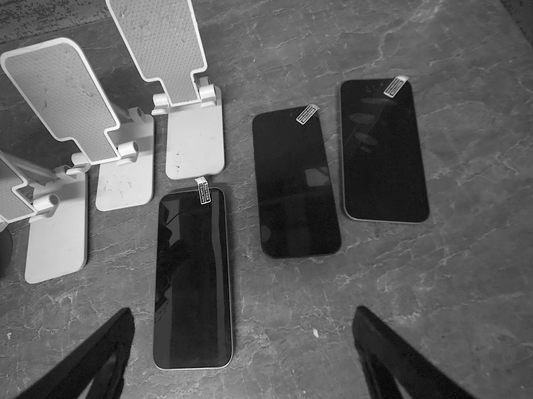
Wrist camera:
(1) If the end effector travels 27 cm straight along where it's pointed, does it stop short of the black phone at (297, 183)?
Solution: No
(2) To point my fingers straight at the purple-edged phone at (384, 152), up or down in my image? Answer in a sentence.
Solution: Move up in the image.
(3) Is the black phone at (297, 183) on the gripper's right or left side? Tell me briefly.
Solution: My answer: right.
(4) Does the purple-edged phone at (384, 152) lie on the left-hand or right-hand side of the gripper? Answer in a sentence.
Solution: The answer is right.
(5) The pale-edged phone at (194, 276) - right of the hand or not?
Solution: No
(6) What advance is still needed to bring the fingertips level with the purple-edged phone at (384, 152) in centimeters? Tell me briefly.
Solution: About 14.7 cm, forward only.
